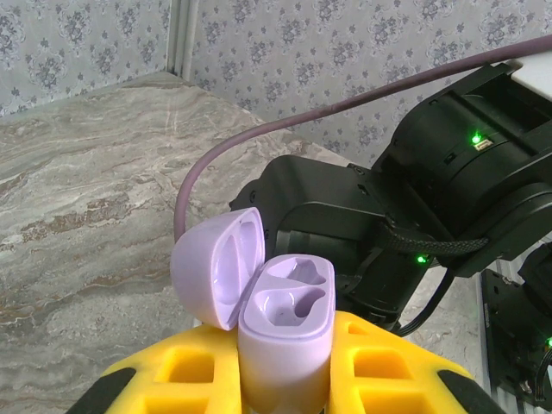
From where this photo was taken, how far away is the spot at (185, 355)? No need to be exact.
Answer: 3 inches
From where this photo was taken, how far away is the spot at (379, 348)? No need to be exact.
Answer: 3 inches
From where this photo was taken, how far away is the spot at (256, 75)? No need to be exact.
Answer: 30 inches
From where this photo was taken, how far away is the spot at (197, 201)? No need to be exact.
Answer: 18 inches
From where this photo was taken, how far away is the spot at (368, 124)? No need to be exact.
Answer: 28 inches
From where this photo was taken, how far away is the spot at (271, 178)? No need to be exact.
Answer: 6 inches
